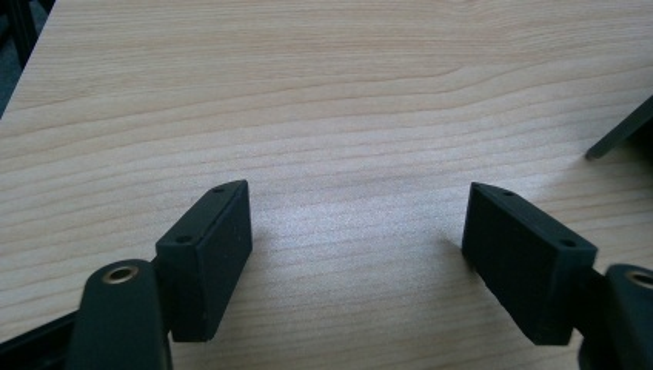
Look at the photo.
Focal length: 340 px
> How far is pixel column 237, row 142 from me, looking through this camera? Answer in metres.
0.129 metres from the camera.
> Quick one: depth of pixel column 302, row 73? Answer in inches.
Somewhere near 5.8 inches.
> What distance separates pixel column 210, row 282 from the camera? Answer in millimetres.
Estimated at 68 millimetres.
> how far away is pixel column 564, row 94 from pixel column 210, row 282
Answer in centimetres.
It's about 15.7 centimetres.
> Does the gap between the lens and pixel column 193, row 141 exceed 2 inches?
Yep.
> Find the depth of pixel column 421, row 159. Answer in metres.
About 0.126 metres.
